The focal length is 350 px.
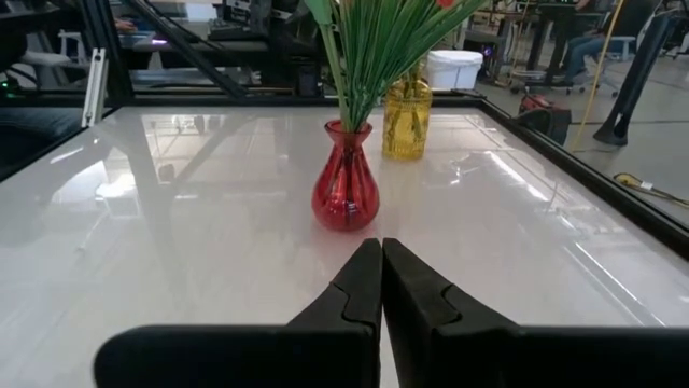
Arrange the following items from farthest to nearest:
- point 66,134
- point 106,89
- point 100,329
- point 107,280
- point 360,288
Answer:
point 106,89 → point 66,134 → point 107,280 → point 100,329 → point 360,288

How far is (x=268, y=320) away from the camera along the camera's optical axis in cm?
24.4

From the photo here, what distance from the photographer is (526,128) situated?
60.3 cm

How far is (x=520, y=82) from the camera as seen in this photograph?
14.230 ft

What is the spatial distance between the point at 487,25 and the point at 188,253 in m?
5.148

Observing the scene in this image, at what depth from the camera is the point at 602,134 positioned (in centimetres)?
309.1

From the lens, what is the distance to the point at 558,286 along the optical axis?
291 millimetres

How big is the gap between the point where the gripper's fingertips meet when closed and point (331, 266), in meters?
0.195

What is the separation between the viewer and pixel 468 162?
510 mm

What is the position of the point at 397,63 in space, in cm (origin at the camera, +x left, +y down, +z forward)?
(-3.7, -9.9, 25.9)

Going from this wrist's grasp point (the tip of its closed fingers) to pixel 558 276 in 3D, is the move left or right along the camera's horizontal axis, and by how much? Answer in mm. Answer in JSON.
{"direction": "right", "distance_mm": 172}

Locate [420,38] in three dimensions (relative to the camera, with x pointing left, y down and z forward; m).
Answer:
(-0.051, -0.112, 0.245)

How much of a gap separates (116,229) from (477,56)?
334.3 cm

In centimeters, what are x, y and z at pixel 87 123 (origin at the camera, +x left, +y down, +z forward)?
(43.6, -12.0, 57.1)

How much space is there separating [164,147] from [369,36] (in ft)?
1.274

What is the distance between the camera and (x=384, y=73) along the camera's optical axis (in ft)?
0.869

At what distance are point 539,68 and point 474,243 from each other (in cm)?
476.5

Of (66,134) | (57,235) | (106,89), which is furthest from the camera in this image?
(106,89)

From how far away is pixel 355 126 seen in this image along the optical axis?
0.305 meters

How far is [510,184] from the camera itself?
1.479 feet

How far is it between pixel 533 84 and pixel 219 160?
15.414 feet

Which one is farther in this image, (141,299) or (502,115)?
(502,115)

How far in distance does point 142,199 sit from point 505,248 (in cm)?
38.5

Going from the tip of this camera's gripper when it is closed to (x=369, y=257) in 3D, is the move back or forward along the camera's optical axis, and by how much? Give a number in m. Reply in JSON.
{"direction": "back", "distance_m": 0.020}

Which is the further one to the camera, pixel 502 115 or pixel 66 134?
pixel 502 115

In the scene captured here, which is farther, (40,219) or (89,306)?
(40,219)

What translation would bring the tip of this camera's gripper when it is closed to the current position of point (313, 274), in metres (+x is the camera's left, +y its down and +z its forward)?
(0.040, 0.047, 0.180)
